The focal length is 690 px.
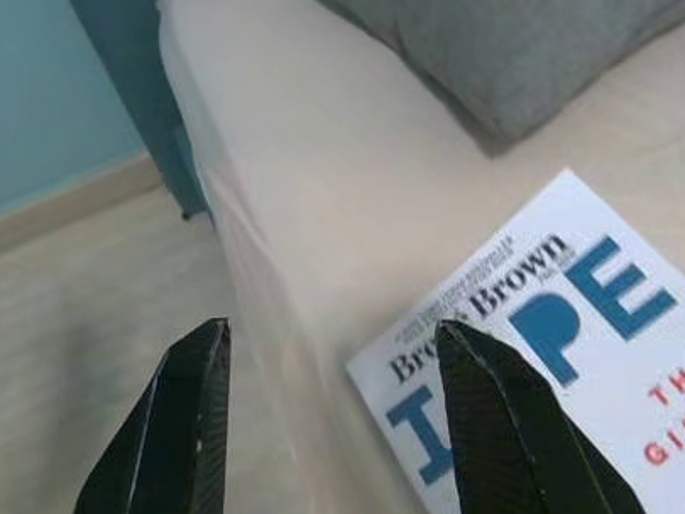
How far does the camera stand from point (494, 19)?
0.403m

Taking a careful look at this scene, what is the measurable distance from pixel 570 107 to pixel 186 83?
11.30 inches

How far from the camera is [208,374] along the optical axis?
3.51 inches

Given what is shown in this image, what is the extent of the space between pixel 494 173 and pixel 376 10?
0.448 ft

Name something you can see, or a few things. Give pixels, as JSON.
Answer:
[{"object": "book", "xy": [618, 411]}]

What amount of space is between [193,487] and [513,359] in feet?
0.154

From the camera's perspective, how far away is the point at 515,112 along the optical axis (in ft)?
1.285

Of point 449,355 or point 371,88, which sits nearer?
point 449,355

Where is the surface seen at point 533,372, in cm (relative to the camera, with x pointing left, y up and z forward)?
(-2.5, -1.5, 9.3)

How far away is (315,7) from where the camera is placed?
1.761 ft

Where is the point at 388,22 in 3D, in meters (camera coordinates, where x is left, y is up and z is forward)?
(-0.029, 0.150, 0.450)

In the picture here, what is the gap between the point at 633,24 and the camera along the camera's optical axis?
1.355 feet

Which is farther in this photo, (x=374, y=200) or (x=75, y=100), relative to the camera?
(x=75, y=100)

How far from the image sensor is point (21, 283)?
36.21 inches

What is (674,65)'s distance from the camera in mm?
468

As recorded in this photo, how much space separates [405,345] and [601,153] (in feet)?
0.603

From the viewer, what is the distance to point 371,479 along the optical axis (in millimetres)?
320
